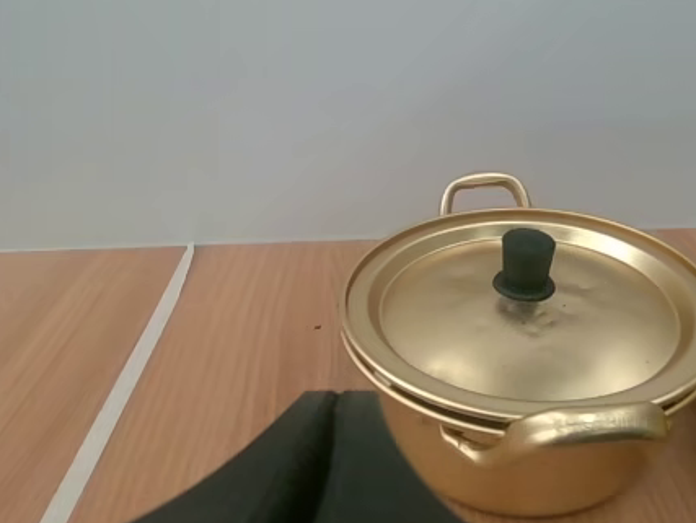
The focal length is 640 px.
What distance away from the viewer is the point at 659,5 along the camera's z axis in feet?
1.321

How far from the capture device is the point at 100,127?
1.533 feet

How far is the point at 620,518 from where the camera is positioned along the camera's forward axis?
25.9cm

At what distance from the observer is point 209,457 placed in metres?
0.313

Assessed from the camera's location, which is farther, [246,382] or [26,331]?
[26,331]

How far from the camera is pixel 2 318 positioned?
1.438 ft

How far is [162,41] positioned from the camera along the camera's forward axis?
43.3cm

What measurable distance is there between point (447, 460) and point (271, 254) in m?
0.273

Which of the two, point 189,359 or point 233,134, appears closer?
point 189,359

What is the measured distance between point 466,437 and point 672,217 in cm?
34.4

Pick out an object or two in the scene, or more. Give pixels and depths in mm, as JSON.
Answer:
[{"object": "pot", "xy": [527, 440], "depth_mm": 193}]

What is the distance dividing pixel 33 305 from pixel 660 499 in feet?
1.322

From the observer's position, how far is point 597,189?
0.471 metres

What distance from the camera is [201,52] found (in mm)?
436

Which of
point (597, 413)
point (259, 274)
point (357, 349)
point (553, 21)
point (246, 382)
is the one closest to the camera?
point (597, 413)

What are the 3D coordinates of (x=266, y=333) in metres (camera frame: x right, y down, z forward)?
(-0.050, 0.045, 0.400)

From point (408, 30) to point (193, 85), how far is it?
153mm

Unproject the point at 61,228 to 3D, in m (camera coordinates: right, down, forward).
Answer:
(-0.221, -0.025, 0.512)
